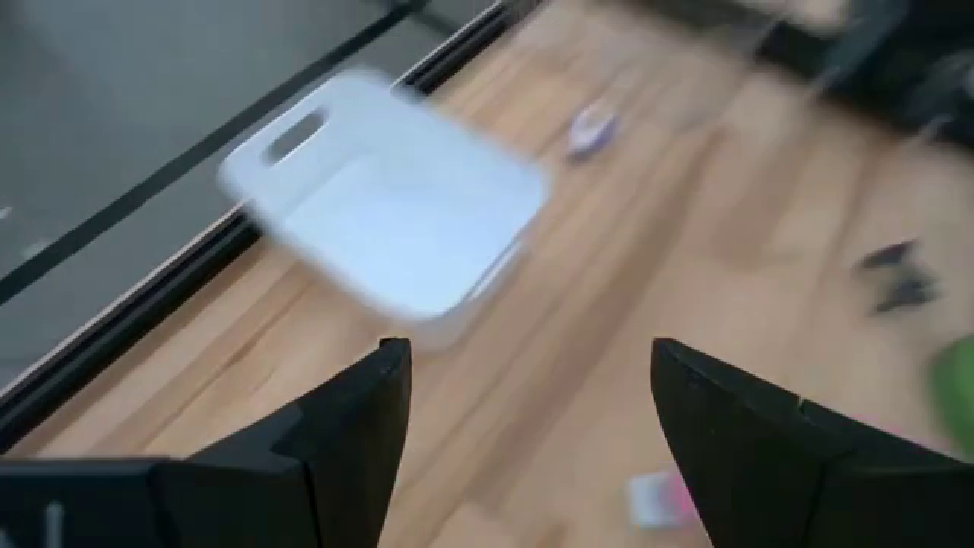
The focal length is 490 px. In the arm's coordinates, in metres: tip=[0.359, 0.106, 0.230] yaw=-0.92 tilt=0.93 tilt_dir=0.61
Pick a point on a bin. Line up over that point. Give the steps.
Bin: pixel (382, 206)
Spot straight below the gripper: (487, 515)
Offset right in the picture ≈ -0.089 m
Offset up in the picture ≈ 0.233 m
Picture right, in the arm's axes = (cos(yaw), sin(yaw)) = (cos(-0.92), sin(-0.92)) = (0.606, -0.796)
Picture up, in the arm's axes = (-sin(yaw), cos(yaw)) = (0.796, 0.606)
Move = offset right · picture right + offset up · picture up = -0.089 · (0.606, -0.796) + 0.233 · (0.796, 0.606) = (0.132, 0.212) m
Target = tip + move = (0.359, 0.106) + (0.132, 0.212) = (0.491, 0.318) m
Length of the move = √(0.132² + 0.212²) = 0.250 m
Lined up before the move (within 0.02 m)? 0.250 ≥ 0.02, so no
